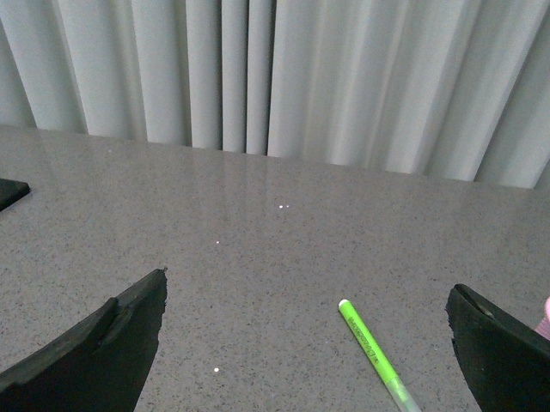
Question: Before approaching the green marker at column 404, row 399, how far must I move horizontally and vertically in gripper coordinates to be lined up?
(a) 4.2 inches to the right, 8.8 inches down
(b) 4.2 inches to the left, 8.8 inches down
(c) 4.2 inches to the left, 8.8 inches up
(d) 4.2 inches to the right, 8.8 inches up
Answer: a

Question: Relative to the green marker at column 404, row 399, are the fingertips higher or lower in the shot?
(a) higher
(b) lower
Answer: a

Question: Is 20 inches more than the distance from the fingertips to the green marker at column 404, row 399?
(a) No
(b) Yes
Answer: b

